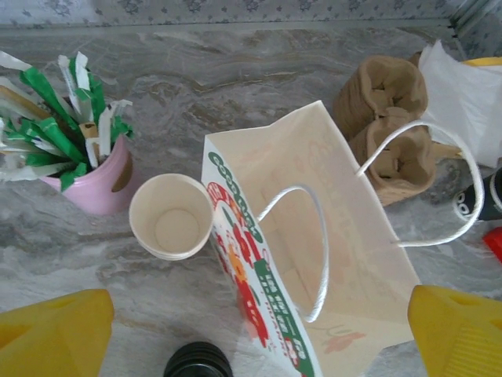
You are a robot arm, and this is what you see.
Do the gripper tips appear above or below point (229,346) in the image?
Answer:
above
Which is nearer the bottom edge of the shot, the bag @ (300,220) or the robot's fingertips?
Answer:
the robot's fingertips
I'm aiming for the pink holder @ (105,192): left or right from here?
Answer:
left
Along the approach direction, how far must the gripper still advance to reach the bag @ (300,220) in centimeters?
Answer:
29.3
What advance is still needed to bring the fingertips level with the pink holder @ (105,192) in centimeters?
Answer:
27.4
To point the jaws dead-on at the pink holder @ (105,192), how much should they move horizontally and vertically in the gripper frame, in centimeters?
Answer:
19.2 to the left; 9.7 down
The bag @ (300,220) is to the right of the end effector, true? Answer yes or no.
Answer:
yes
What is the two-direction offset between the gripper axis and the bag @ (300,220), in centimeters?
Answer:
5.8 to the right; 14.8 down
